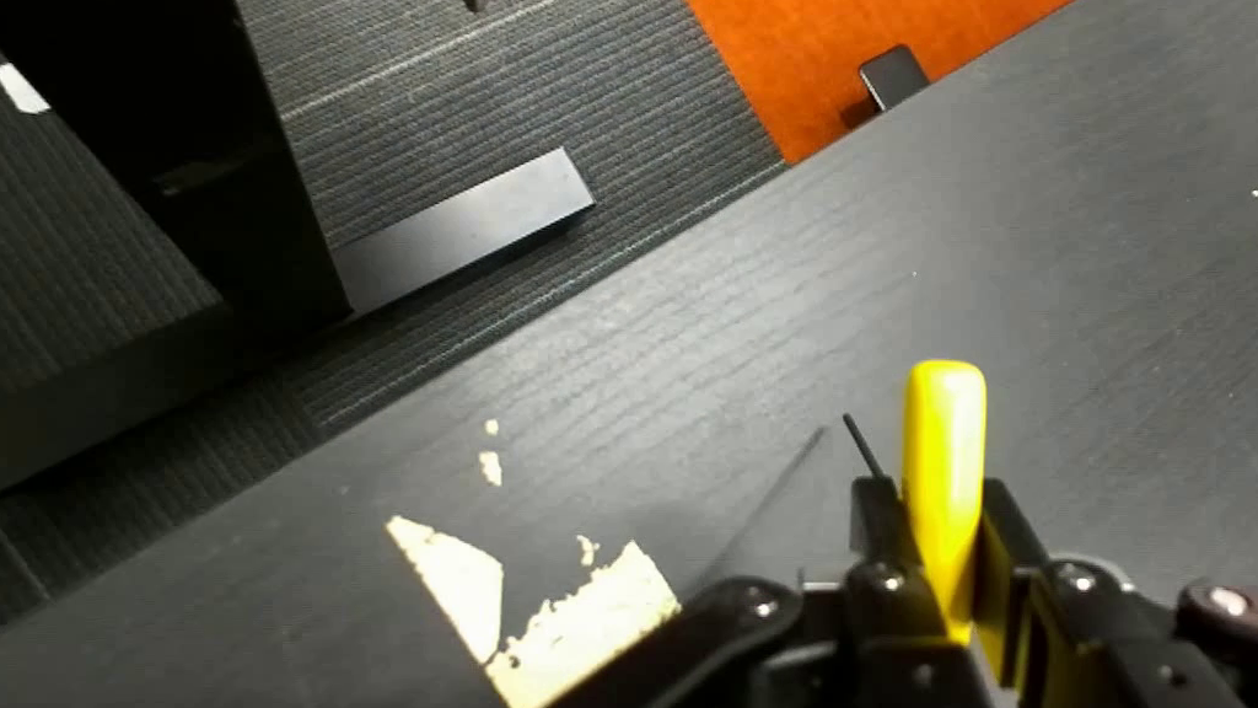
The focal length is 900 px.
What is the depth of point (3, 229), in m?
0.831
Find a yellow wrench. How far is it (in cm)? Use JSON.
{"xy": [946, 425], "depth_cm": 15.0}
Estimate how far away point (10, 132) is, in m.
0.840
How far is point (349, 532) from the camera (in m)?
0.218
